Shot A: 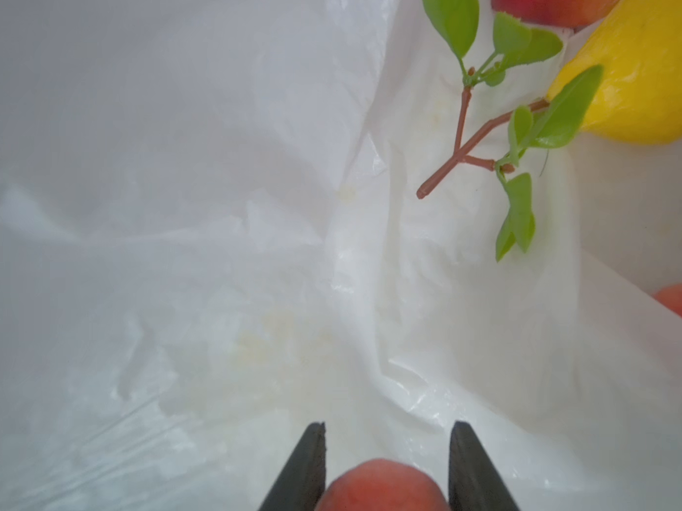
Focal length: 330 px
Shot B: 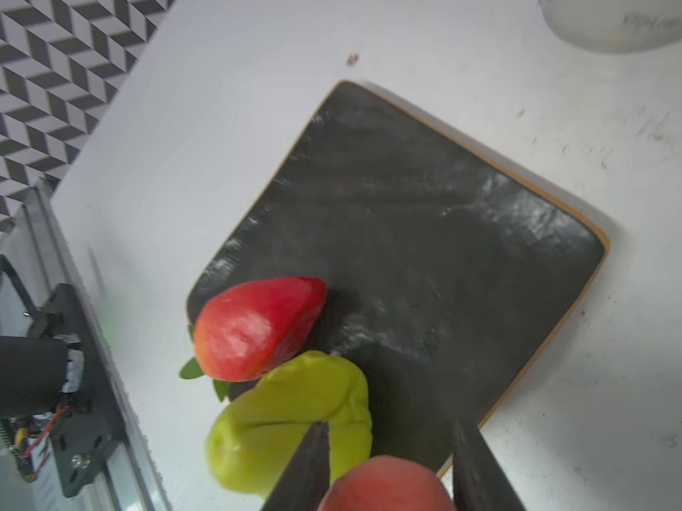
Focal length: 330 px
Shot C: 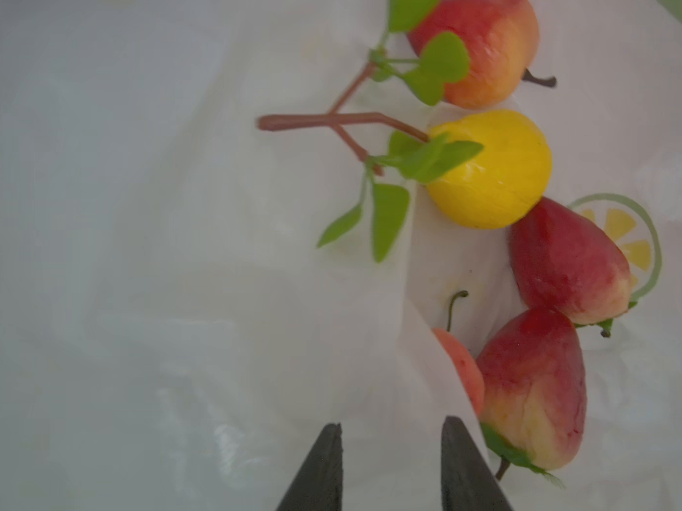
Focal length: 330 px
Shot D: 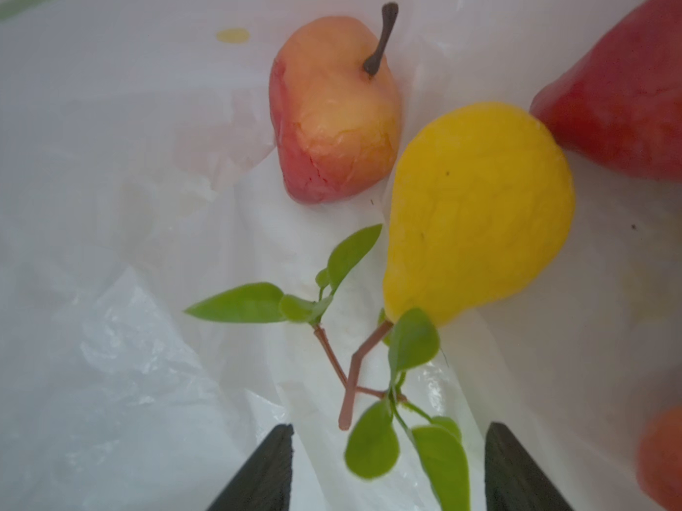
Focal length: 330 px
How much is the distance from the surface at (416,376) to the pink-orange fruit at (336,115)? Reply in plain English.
Straight-line distance, the surface at (416,376) to the pink-orange fruit at (336,115): 102 millimetres.
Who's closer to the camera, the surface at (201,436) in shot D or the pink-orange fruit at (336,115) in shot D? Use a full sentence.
The surface at (201,436) in shot D and the pink-orange fruit at (336,115) in shot D differ in depth, and the closer of them is the pink-orange fruit at (336,115) in shot D.
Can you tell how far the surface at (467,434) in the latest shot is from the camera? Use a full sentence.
From the lens, the surface at (467,434) in the latest shot is about 127 millimetres away.
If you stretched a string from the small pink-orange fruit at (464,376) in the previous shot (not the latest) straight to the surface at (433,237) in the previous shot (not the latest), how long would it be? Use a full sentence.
Between the small pink-orange fruit at (464,376) in the previous shot (not the latest) and the surface at (433,237) in the previous shot (not the latest), the distance is 69 millimetres.
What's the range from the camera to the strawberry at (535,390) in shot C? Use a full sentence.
Looking through the camera, the strawberry at (535,390) in shot C is about 147 millimetres away.
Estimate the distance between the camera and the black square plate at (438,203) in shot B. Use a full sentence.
The estimated depth of the black square plate at (438,203) in shot B from the camera is 185 millimetres.
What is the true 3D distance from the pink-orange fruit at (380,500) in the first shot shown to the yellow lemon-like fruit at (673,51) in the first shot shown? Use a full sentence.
The direct distance between the pink-orange fruit at (380,500) in the first shot shown and the yellow lemon-like fruit at (673,51) in the first shot shown works out to 151 millimetres.
